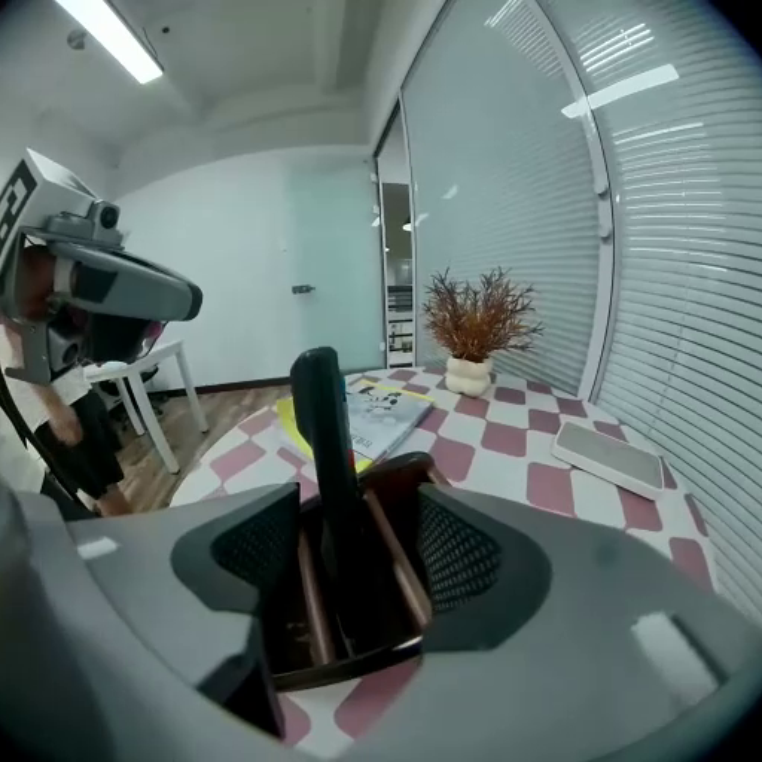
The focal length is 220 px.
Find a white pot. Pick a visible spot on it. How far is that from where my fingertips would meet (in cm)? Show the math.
Where the fingertips would meet: pixel (349, 483), depth ≈ 10.7 cm
White pot: pixel (468, 377), depth ≈ 45.5 cm
Ahead = object depth − fingertip depth = 45.5 − 10.7 = 34.8 cm
Right of the fingertips ≈ 23.2 cm
Down from the fingertips ≈ -5.5 cm
Total distance = √(ahead² + right² + down²) = √(34.8² + 23.2² + (-5.5)²) = 42.2 cm
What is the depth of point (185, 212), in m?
1.620
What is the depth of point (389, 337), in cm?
237.7
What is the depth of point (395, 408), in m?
0.414
